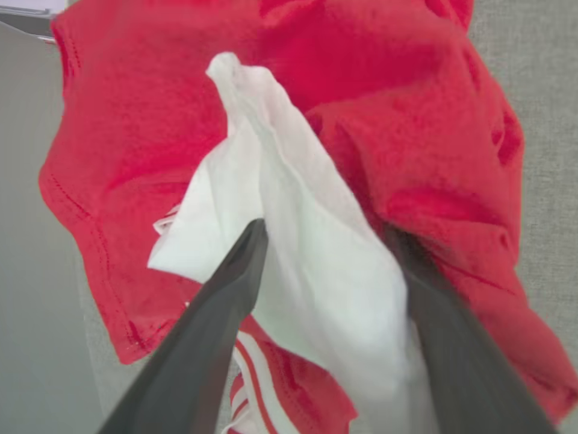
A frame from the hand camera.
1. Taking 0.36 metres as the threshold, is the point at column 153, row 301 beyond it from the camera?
No.
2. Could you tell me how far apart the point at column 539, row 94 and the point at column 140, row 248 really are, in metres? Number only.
0.215
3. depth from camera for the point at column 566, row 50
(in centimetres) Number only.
11.0
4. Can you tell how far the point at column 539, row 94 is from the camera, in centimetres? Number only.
11.5
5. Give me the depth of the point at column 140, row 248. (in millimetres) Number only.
174
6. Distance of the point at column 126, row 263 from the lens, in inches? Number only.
7.0
